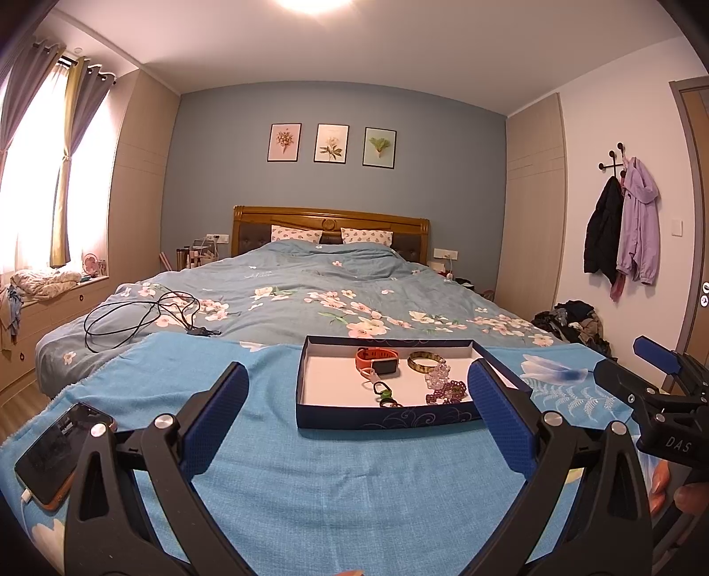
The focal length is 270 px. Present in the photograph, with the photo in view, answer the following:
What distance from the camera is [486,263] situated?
261.0 cm

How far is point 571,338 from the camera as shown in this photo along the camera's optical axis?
1.266 metres

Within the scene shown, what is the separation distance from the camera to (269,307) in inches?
29.87

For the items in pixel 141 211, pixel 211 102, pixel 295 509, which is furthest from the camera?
pixel 211 102

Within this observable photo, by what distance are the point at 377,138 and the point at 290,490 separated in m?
2.635

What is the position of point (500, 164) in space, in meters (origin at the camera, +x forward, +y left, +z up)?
(2.395, -1.508, 1.279)

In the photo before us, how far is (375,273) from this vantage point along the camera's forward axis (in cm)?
182.0

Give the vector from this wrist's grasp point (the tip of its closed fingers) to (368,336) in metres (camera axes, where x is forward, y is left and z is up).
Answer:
(0.537, -0.026, -0.091)

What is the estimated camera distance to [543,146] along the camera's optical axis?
1.765 m

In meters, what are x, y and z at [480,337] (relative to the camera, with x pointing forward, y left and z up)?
(0.789, -0.383, -0.162)

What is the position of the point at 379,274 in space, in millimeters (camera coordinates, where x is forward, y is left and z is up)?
(1822, -140, 75)

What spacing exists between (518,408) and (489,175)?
293.2 centimetres

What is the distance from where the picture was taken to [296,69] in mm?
1896

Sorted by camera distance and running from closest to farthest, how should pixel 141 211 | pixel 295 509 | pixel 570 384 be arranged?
1. pixel 295 509
2. pixel 570 384
3. pixel 141 211

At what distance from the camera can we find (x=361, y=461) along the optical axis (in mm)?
215

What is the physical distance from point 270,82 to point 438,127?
5.776 ft

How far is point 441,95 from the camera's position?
7.189 feet

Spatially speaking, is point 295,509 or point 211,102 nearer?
point 295,509

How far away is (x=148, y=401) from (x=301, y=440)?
7.26 inches

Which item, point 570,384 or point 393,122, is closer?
point 570,384

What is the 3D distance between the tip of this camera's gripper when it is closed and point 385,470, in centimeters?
15.4

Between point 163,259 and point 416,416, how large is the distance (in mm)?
2954

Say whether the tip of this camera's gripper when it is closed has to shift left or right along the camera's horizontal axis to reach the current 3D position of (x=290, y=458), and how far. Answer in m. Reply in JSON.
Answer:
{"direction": "left", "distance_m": 0.062}

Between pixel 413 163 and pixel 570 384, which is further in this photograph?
pixel 413 163

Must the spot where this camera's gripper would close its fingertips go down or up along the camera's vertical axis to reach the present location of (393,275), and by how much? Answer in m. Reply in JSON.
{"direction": "up", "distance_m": 0.103}

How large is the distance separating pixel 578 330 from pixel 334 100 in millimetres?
2759

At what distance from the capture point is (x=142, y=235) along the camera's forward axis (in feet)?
6.569
